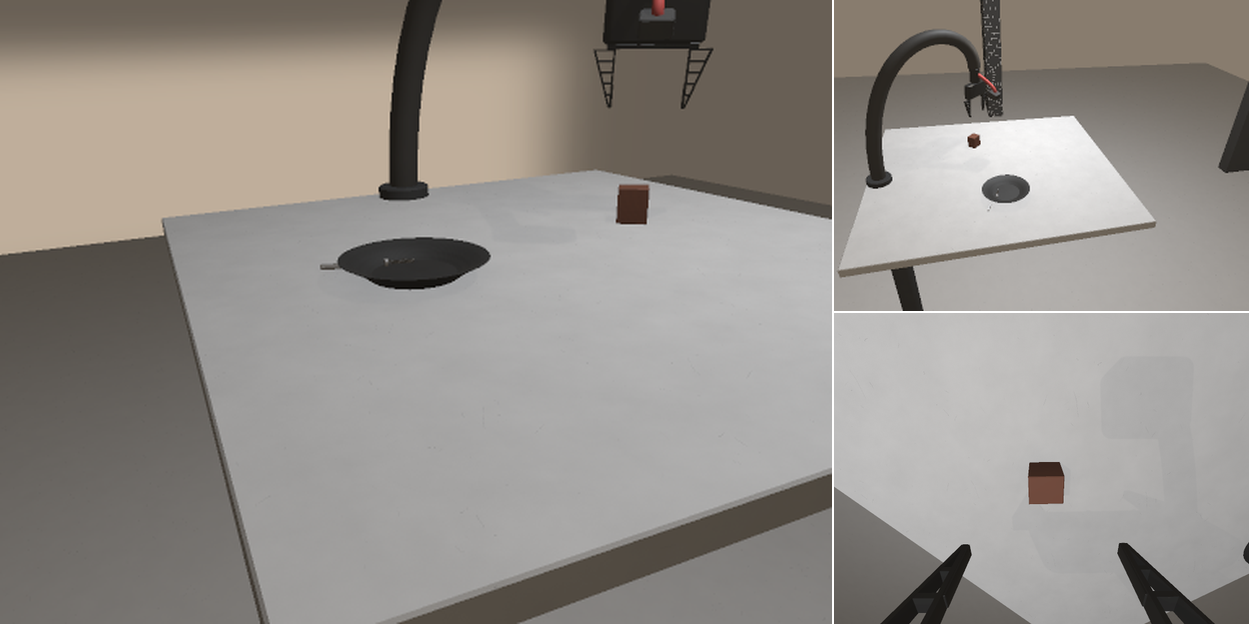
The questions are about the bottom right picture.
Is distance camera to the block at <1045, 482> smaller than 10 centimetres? No
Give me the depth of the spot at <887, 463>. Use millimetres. 257 millimetres
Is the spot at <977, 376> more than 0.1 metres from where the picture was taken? Yes
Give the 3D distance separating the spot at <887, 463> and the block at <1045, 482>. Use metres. 0.220 metres
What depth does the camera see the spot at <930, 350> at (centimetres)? 21.0 centimetres
